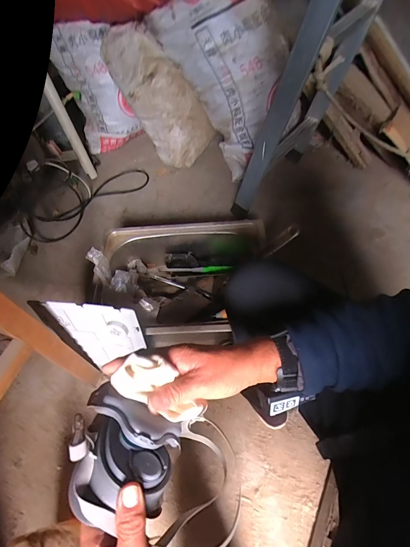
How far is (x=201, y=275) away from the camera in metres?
0.965

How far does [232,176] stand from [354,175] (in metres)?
0.496

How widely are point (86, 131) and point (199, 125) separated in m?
0.592

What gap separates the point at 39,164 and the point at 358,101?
1294mm

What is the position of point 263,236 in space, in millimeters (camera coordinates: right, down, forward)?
(177, -113, 908)

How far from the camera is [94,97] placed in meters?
1.326

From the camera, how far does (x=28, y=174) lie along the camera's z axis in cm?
127.0

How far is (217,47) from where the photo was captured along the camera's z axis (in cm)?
100.3

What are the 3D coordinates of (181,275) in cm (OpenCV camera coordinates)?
(-7.8, 0.8, 97.3)

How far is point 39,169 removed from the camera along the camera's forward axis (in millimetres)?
1265

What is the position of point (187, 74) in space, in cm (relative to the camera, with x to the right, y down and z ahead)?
(-6.6, -76.7, 114.6)

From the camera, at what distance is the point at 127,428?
0.283 meters

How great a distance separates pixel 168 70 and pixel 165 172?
39.8cm

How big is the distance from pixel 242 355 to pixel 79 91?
58.50 inches

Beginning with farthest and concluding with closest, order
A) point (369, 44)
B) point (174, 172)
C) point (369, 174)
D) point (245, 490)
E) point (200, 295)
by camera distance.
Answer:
1. point (174, 172)
2. point (369, 174)
3. point (369, 44)
4. point (200, 295)
5. point (245, 490)

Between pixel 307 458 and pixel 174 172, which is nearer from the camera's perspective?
pixel 307 458

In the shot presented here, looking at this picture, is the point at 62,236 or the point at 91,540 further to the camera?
the point at 62,236

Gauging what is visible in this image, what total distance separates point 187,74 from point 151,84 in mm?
144

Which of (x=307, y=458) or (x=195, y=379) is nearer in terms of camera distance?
(x=195, y=379)

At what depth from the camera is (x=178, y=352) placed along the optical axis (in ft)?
1.080

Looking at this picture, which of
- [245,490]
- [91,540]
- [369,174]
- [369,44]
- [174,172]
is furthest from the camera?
[174,172]

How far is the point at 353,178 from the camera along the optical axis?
120.8cm

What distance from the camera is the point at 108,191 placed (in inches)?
54.33
